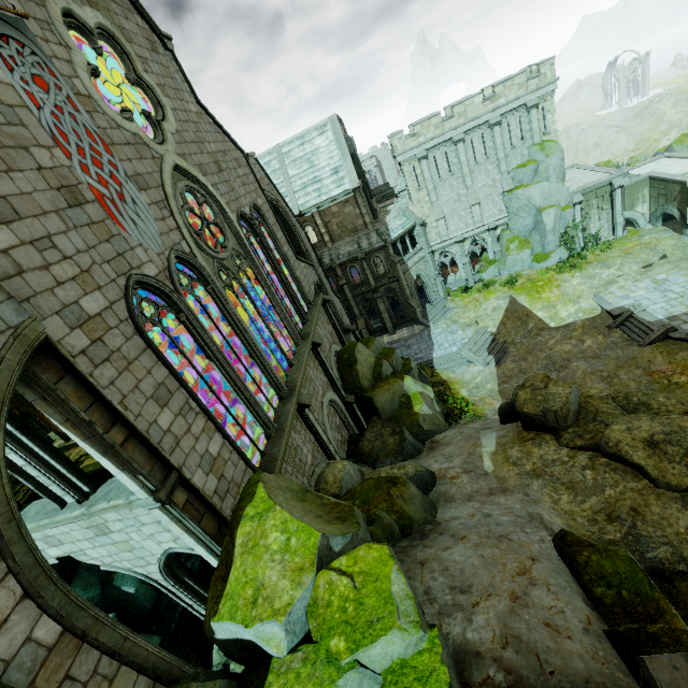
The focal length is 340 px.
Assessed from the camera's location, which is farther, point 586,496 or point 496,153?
point 496,153

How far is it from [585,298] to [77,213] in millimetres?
33483

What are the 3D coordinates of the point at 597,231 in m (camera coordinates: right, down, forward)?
(24.84, -11.02, 33.75)

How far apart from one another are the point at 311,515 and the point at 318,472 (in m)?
6.58

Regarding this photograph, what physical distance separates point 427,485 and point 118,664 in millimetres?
10331

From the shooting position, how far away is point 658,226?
3275 centimetres

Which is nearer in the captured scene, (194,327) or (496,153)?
(194,327)

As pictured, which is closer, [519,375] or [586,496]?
[586,496]

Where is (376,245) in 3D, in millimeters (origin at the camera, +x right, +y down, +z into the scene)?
(3077, -9230, 32281)

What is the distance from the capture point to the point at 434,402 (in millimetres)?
21797

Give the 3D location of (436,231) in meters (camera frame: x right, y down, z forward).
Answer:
(9.44, -11.40, 34.91)

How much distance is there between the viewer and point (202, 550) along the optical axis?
857 cm

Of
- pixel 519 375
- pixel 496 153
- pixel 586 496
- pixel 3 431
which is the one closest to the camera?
pixel 3 431

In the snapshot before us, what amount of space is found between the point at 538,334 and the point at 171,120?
28690mm

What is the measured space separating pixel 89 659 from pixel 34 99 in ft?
36.5

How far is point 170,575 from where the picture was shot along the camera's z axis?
10.1 metres

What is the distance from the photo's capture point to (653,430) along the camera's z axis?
11797mm

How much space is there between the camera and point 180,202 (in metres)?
12.0

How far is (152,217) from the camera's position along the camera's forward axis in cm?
1026

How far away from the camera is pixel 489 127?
30422 millimetres

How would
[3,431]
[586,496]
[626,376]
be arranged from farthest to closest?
[626,376] → [586,496] → [3,431]

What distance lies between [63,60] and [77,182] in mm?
3833

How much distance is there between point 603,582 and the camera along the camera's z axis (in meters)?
7.40
